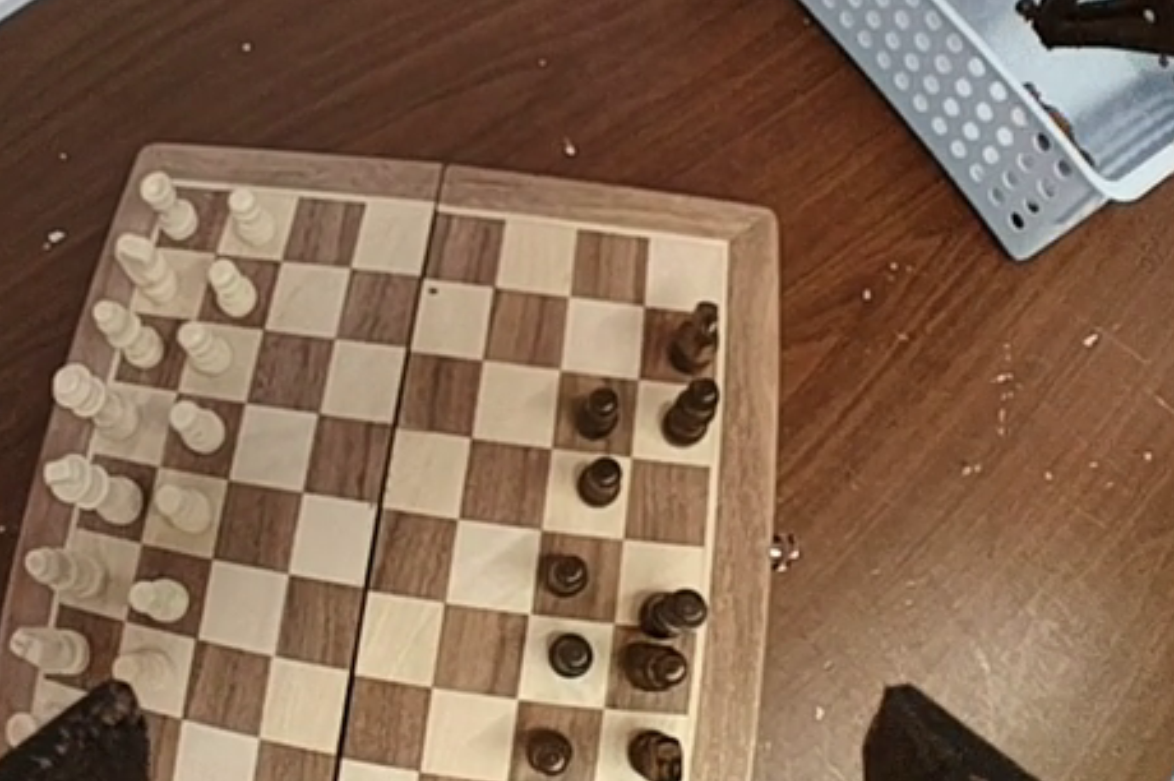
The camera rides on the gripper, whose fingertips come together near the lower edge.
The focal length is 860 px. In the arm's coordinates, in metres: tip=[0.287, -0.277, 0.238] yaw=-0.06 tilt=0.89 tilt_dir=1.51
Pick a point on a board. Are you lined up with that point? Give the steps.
Board: at (356, 647)
Spot straight below the gripper: (513, 716)
Error right in the picture: about -0.056 m
Error up in the picture: about 0.024 m
Picture right, in the arm's axes = (cos(yaw), sin(yaw)) = (cos(-0.06), sin(-0.06)) = (0.998, -0.060)
Picture up, in the arm's axes = (-sin(yaw), cos(yaw)) = (0.060, 0.998)
Move = error right * picture right + error up * picture up = -0.056 * (0.998, -0.060) + 0.024 * (0.060, 0.998) = (-0.054, 0.027) m
Goal = tip + move = (0.287, -0.277) + (-0.054, 0.027) = (0.233, -0.250) m
Distance to move = sqrt((-0.054)^2 + 0.027^2) = 0.060 m
Lined up (within 0.02 m)? 0.060 >= 0.02, so no
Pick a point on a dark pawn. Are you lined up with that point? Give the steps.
Dark pawn: at (690, 417)
Spot straight below the gripper: (513, 716)
Error right in the picture: about 0.060 m
Error up in the picture: about 0.100 m
Picture right, in the arm's axes = (cos(yaw), sin(yaw)) = (cos(-0.06), sin(-0.06)) = (0.998, -0.060)
Picture up, in the arm's axes = (-sin(yaw), cos(yaw)) = (0.060, 0.998)
Move = error right * picture right + error up * picture up = 0.060 * (0.998, -0.060) + 0.100 * (0.060, 0.998) = (0.066, 0.096) m
Goal = tip + move = (0.287, -0.277) + (0.066, 0.096) = (0.353, -0.181) m
Distance to move = sqrt(0.066^2 + 0.096^2) = 0.116 m
Lined up (within 0.02 m)? 0.116 >= 0.02, so no
